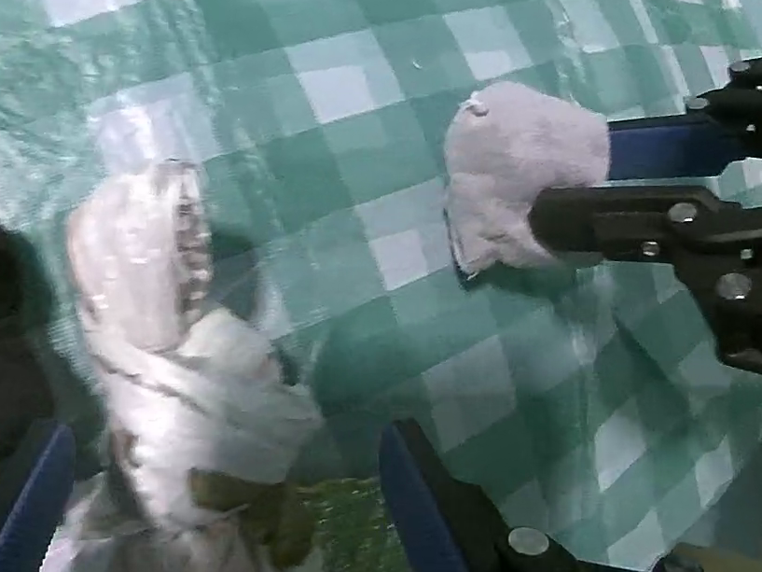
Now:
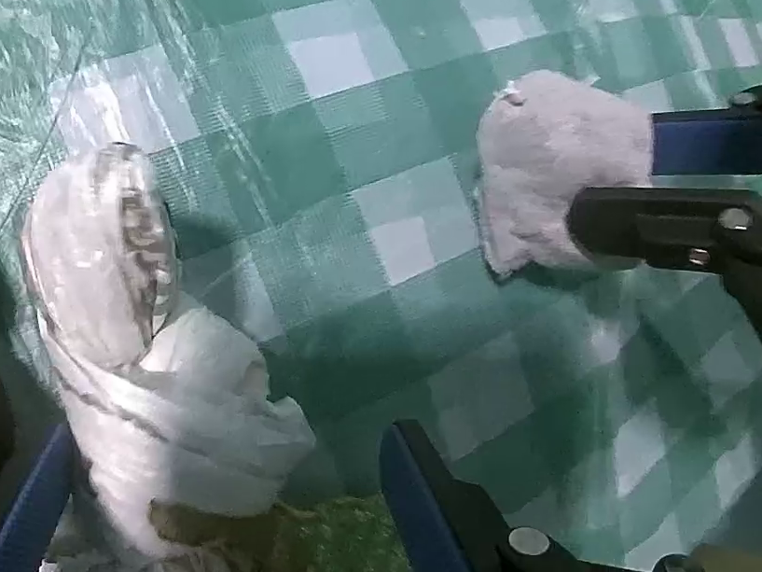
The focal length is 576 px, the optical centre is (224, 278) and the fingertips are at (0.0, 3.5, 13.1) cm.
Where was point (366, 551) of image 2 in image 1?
[363, 528]
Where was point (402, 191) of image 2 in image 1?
[400, 207]
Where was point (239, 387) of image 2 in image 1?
[260, 372]
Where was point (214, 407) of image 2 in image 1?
[244, 386]
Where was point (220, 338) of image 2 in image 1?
[242, 332]
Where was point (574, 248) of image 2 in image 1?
[539, 247]
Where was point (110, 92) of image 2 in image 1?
[142, 114]
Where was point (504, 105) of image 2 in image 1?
[467, 116]
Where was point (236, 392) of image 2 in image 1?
[259, 376]
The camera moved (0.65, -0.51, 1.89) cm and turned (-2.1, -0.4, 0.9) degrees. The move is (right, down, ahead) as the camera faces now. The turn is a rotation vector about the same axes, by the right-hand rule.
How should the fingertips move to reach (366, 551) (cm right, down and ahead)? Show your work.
Match in image 1: (363, 528)
Lens distortion: noticeable, but triangulation still works here
Corrected for the turn = (363, 528) rotated by (2.1, 0.4, -0.9) degrees = (369, 501)
Disparity in y = 501 - 551 = -50 px
Pixels from centre = 501 - 278 = 223 px
Depth = (focal length × move down - pixels from centre × move ahead) / disparity = (576 × (-0.51) - 223 × 1.89) / (-50) = (-293.76 - 421.47) / (-50) = -715.23 / (-50) = 14.3 cm
Right of the camera ≈ 3.9 cm
Down from the camera ≈ 7.6 cm
Offset = (right, down, depth) - fingertips = (3.9, 7.6, 14.3) - (0.0, 3.5, 13.1) = (3.9, 4.1, 1.2) cm
Would the fingertips close on that exact spot? no
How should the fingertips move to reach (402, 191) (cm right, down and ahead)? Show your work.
Match in image 1: (400, 207)
Lens distortion: small
Corrected for the turn = (400, 207) rotated by (2.1, 0.4, -0.9) degrees = (404, 182)
Disparity in y = 182 - 191 = -9 px, too small to triangulate
Estimated depth ≈ 15.5 cm
Right of the camera ≈ 5.0 cm
Down from the camera ≈ -2.4 cm
Offset = (right, down, depth) - fingertips = (5.0, -2.4, 15.5) - (0.0, 3.5, 13.1) = (5.0, -5.9, 2.4) cm
Would the fingertips close on that exact spot? no
